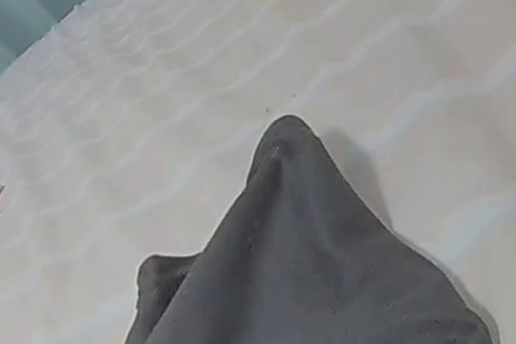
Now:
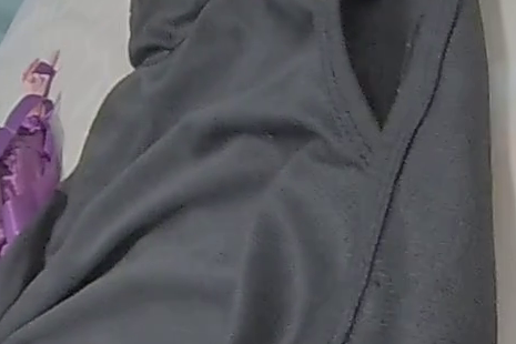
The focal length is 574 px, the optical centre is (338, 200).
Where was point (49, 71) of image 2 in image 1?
out of view
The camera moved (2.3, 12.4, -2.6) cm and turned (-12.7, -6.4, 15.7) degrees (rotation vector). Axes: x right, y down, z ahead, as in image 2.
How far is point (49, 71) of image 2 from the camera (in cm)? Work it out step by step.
In image 1: out of view, so can't triangulate
Depth by eye ≈ 59.2 cm
